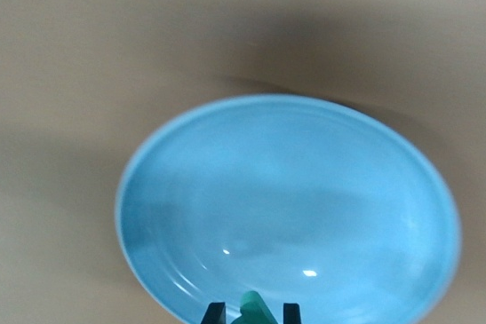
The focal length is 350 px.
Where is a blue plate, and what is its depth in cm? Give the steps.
Position in the image: (288, 197)
Edge pixels: (119, 191), (459, 245)
Apparent size = sqrt((459 - 119)^2 + (245 - 191)^2) = 344 px
Physical size: about 18.9 cm
Distance from the camera = focal length * physical size / apparent size = 350 * 18.9 / 344 = 19.2 cm
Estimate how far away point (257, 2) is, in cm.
15.4
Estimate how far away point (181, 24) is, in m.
0.163
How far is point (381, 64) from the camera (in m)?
0.163
